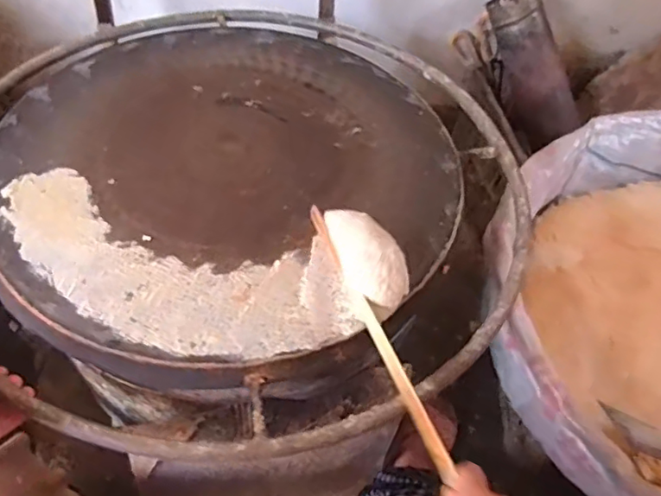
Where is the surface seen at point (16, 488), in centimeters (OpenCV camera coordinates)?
(-34.0, 26.1, 55.1)

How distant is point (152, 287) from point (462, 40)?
1026 millimetres

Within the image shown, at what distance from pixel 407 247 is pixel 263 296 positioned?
191mm

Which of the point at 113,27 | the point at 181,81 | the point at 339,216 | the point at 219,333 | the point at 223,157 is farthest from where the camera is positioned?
the point at 113,27

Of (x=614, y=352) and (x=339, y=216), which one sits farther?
(x=614, y=352)

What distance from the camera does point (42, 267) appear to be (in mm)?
625

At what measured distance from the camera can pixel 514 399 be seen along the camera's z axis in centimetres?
85.5

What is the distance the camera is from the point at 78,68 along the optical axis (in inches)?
33.77

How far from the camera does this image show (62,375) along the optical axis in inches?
43.44

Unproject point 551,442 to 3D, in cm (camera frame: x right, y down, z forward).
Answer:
(30.7, 27.8, 79.4)

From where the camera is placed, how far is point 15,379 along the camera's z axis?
568 millimetres

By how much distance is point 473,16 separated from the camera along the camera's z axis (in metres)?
1.35

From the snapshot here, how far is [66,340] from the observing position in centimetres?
58.6

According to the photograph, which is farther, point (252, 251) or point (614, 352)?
point (614, 352)

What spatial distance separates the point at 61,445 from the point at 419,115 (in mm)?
906

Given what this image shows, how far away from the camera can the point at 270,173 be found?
755mm

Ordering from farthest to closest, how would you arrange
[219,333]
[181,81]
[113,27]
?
[113,27]
[181,81]
[219,333]

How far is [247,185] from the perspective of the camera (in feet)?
2.41

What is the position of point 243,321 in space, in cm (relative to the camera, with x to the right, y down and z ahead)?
(-9.9, 8.3, 60.3)

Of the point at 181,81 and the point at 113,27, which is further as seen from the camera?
the point at 113,27

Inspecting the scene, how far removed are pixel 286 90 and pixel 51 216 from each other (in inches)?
15.75

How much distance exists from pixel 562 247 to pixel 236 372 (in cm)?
66.0

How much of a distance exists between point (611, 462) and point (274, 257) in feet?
1.55
